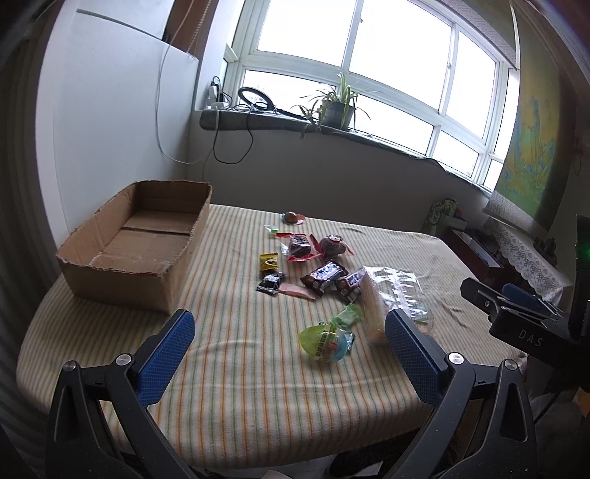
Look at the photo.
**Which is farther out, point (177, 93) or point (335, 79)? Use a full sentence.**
Of point (177, 93) and point (335, 79), the one with the larger depth is point (335, 79).

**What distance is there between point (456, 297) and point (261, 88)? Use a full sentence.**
Going straight from point (456, 297) to point (261, 88) covers 156.6 centimetres.

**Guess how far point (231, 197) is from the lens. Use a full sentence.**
From where the picture was taken, point (231, 197) is about 84.6 centimetres away.

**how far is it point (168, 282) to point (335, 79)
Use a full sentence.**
From point (168, 282) to point (335, 79) it is 161.6 centimetres.

